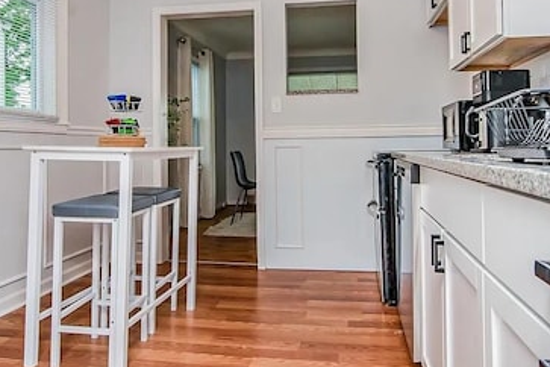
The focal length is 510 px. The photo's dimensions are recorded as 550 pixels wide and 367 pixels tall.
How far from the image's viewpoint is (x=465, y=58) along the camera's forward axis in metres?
2.58

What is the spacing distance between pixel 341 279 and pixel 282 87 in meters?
1.41

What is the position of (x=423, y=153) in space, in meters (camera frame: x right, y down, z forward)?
(0.56, -0.12, 2.00)

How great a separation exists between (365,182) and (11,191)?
2311mm

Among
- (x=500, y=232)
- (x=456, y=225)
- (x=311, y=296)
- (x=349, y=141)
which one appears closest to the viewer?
(x=500, y=232)

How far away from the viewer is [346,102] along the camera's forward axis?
3.73 meters

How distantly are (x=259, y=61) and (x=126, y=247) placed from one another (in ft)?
6.93

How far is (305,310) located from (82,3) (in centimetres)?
253

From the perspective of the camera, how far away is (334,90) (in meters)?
3.73

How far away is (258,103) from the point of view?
149 inches

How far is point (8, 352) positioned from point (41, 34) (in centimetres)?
189

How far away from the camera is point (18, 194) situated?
110 inches

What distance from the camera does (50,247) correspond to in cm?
302

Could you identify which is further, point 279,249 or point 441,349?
point 279,249

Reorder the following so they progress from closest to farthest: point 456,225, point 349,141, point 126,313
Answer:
point 456,225, point 126,313, point 349,141

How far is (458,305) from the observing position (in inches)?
51.7

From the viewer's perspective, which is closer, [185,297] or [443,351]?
[443,351]

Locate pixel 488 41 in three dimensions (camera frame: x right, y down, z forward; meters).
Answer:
(0.88, -0.59, 2.15)

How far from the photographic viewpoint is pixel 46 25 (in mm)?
3080

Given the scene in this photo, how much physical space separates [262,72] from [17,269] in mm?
2087

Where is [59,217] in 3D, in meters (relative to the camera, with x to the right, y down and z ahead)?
(-0.89, 0.14, 2.08)

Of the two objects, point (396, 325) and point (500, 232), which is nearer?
point (500, 232)

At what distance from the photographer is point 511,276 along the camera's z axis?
2.96 feet
